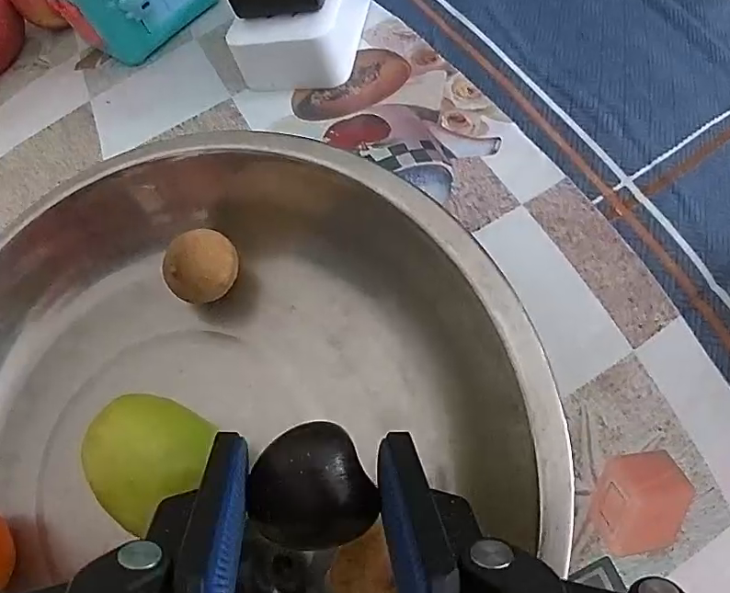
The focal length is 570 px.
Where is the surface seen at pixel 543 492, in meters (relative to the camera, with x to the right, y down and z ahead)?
(0.040, 0.043, 0.115)

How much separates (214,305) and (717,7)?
27.4cm

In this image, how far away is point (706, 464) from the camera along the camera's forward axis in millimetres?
136

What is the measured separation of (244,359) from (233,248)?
3.7 centimetres

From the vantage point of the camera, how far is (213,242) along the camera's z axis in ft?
0.586

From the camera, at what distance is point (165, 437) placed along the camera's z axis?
13.6 centimetres

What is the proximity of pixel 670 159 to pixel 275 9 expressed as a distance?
16.5 cm

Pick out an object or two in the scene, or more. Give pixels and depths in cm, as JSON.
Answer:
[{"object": "dark plum", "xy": [310, 487], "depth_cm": 11.2}]

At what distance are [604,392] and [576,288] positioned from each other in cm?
3.4

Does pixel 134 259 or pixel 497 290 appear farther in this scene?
pixel 134 259

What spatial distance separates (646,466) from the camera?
0.461 feet

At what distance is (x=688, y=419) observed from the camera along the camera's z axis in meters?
0.143

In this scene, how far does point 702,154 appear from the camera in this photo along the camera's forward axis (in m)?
0.180

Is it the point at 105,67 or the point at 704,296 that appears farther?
the point at 105,67

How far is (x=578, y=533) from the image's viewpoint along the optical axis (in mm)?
137

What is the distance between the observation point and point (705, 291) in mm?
159

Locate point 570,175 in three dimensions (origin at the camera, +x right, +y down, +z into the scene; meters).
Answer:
(0.073, -0.043, 0.187)

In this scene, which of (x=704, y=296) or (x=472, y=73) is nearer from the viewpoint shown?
(x=704, y=296)
